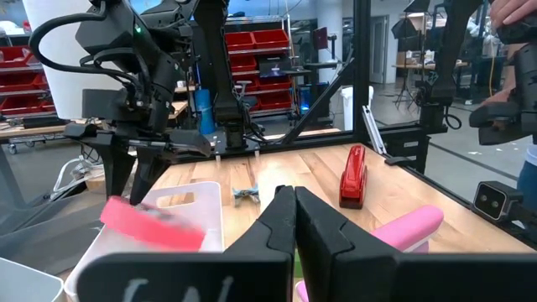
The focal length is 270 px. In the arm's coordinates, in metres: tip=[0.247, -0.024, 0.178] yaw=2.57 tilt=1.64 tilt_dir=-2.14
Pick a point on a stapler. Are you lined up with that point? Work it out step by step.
Stapler: at (355, 173)
Where the gripper would land if lowered straight down: below the image
Offset right in the image ≈ 0.130 m
Offset up in the image ≈ 0.361 m
Image right, in the arm's axes = (cos(yaw), sin(yaw)) = (cos(2.57), sin(2.57)) = (-0.841, 0.541)
Image up, in the arm's axes = (-sin(yaw), cos(yaw)) = (-0.541, -0.841)
Move = offset right * image right + offset up * image up = 0.130 * (-0.841, 0.541) + 0.361 * (-0.541, -0.841) = (-0.305, -0.233) m
New position = tip + move = (0.247, -0.024) + (-0.305, -0.233) = (-0.058, -0.257) m
Distance to move = sqrt((-0.305)^2 + (-0.233)^2) = 0.384 m
Lined up (within 0.02 m)? 0.384 >= 0.02, so no
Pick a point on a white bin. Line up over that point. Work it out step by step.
White bin: at (200, 212)
Where the gripper would land if lowered straight down: below the image
Offset right in the image ≈ -0.131 m
Offset up in the image ≈ 0.275 m
Image right, in the arm's axes = (cos(yaw), sin(yaw)) = (cos(2.57), sin(2.57)) = (-0.841, 0.541)
Image up, in the arm's axes = (-sin(yaw), cos(yaw)) = (-0.541, -0.841)
Move = offset right * image right + offset up * image up = -0.131 * (-0.841, 0.541) + 0.275 * (-0.541, -0.841) = (-0.039, -0.302) m
New position = tip + move = (0.247, -0.024) + (-0.039, -0.302) = (0.208, -0.326) m
Distance to move = sqrt((-0.039)^2 + (-0.302)^2) = 0.305 m
Lined up before moving (within 0.02 m)? 0.305 >= 0.02, so no
